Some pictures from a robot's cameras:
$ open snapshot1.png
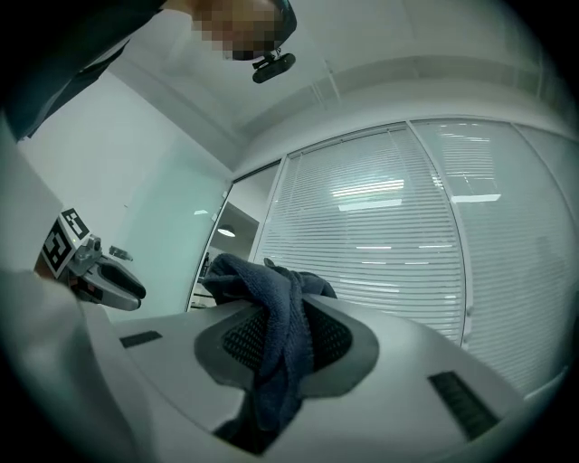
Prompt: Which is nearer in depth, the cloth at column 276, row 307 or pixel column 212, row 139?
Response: the cloth at column 276, row 307

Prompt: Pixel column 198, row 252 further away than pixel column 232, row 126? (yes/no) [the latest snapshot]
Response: no

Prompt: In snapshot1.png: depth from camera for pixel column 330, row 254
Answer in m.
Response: about 0.65 m

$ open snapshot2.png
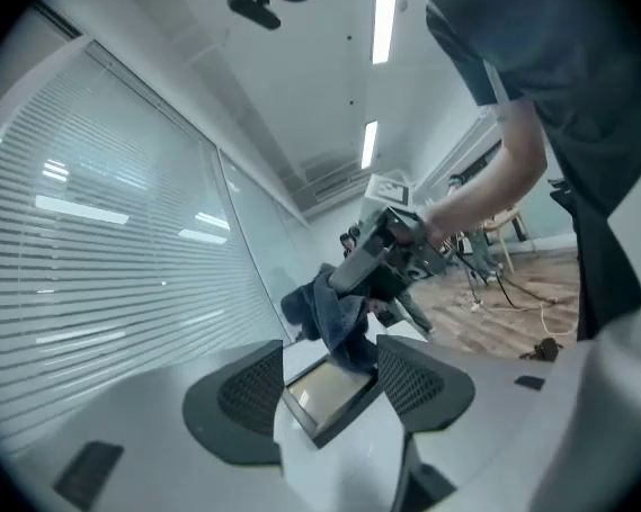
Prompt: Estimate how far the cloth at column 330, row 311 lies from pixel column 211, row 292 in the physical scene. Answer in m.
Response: about 0.59 m

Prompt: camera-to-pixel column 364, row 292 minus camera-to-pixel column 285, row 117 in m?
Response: about -1.64 m

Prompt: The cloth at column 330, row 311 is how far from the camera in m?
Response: about 0.18 m

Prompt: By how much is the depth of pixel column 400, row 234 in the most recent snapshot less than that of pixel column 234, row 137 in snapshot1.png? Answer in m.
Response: 1.78 m

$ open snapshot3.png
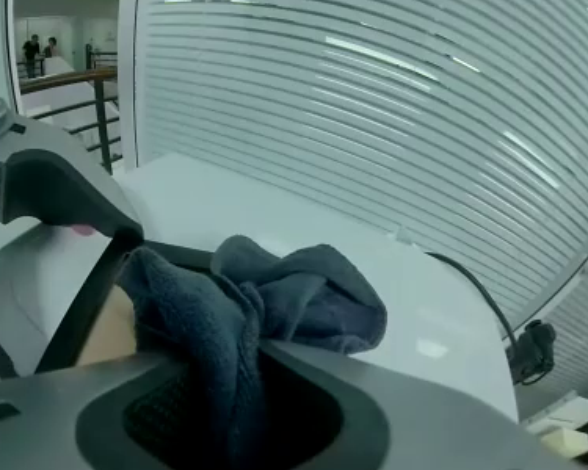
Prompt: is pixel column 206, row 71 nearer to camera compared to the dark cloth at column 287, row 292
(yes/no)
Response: no

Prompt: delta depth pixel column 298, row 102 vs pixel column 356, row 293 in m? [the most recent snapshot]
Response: about 0.25 m

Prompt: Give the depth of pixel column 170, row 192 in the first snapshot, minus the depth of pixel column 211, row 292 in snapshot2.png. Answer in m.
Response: 0.64 m

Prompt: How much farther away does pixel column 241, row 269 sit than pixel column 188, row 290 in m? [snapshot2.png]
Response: about 0.36 m

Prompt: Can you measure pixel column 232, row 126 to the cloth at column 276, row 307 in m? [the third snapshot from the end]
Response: about 2.73 m

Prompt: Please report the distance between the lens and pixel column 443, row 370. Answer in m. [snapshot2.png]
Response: about 0.05 m

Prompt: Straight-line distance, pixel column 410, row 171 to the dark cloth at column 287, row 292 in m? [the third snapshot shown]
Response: about 0.37 m

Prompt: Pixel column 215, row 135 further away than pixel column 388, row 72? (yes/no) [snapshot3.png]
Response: yes

